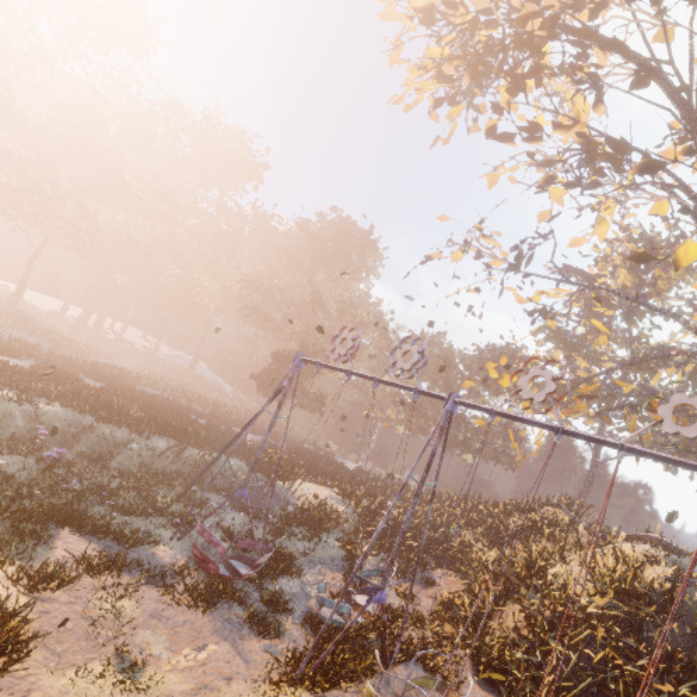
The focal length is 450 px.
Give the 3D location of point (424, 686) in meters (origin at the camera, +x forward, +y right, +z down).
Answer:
(8.11, 1.49, 6.55)

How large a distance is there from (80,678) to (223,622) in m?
3.54

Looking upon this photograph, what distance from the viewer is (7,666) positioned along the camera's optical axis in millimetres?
5946

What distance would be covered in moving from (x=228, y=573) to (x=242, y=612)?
154cm

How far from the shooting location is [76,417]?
1852cm

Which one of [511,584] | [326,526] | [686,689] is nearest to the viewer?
[686,689]

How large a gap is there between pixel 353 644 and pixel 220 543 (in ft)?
13.2

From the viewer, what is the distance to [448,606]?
47.5 ft

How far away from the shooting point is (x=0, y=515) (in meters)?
10.0

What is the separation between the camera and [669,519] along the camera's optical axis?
10.7 meters

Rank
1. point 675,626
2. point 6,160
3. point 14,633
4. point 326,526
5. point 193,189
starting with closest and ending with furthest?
point 14,633 < point 675,626 < point 326,526 < point 6,160 < point 193,189

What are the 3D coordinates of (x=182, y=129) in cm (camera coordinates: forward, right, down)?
(6020, -2040, -2706)

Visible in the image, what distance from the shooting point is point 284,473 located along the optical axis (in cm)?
2273

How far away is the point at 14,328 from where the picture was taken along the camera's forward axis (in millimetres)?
45264

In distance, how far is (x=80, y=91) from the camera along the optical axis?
66218mm

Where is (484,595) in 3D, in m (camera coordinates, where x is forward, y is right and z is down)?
(13.10, 4.27, 7.72)

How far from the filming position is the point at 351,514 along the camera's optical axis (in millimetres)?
20461

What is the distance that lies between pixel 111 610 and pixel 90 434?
1143cm

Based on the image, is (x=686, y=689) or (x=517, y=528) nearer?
(x=686, y=689)

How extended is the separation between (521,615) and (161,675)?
9.17 metres

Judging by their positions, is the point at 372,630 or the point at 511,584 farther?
the point at 511,584

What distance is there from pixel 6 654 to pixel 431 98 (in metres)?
22.9

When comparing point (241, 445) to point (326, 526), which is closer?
point (326, 526)
